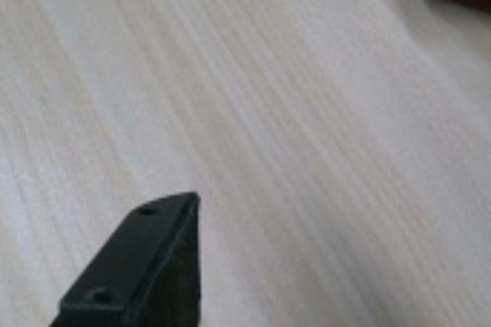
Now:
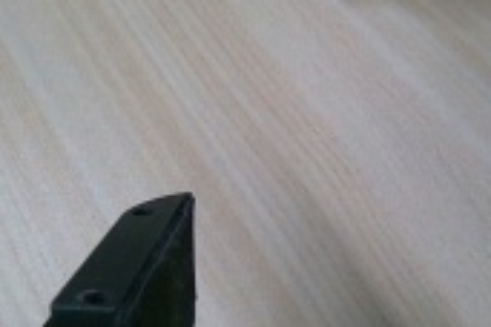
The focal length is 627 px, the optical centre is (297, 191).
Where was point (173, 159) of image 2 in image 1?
[242, 195]
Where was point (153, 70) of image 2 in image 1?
[224, 101]
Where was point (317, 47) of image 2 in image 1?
[391, 90]
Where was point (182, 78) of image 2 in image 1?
[253, 113]
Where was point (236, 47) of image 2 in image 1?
[309, 84]
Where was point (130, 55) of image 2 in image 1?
[201, 85]
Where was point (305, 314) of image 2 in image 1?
out of view
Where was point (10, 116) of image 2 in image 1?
[76, 138]
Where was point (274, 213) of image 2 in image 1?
[342, 259]
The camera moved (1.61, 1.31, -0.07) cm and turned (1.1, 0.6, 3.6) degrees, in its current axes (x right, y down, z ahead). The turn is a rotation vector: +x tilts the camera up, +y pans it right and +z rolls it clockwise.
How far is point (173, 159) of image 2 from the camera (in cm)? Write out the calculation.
In image 1: (242, 195)
Lens distortion: small
Without the rotation = (242, 195) rotated by (-1.1, -0.6, -3.6) degrees = (236, 211)
Parallax in x = 236 - 173 = 63 px
Pixels from centre = 236 - 297 = -61 px
Depth = (focal length * move right - pixels from centre * move ahead) / parallax = (627 * 1.61 - (-61) * (-0.07)) / 63 = (1009.47 - 4.27) / 63 = 1005.2 / 63 = 16.0 cm
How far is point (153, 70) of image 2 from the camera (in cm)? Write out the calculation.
In image 1: (224, 101)
Lens distortion: small
Without the rotation = (224, 101) rotated by (-1.1, -0.6, -3.6) degrees = (212, 118)
Parallax in x = 212 - 153 = 59 px
Pixels from centre = 212 - 297 = -85 px
Depth = (focal length * move right - pixels from centre * move ahead) / parallax = (627 * 1.61 - (-85) * (-0.07)) / 59 = (1009.47 - 5.95) / 59 = 1003.52 / 59 = 17.0 cm
